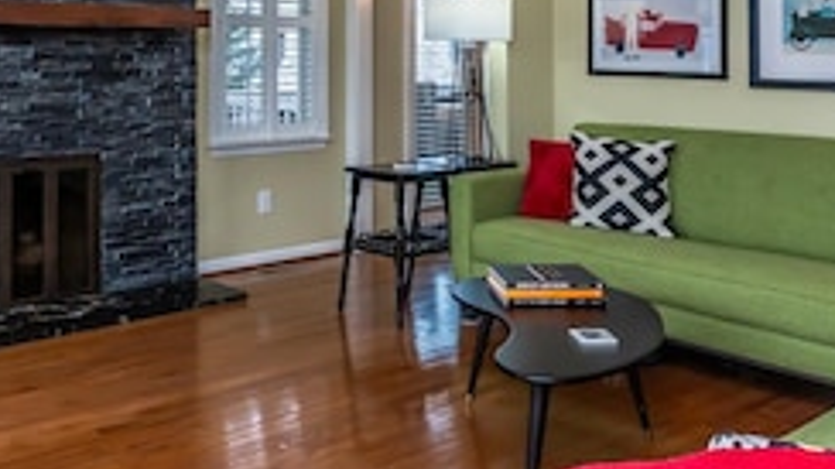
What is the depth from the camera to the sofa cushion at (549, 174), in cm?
427.7
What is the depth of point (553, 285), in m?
2.88
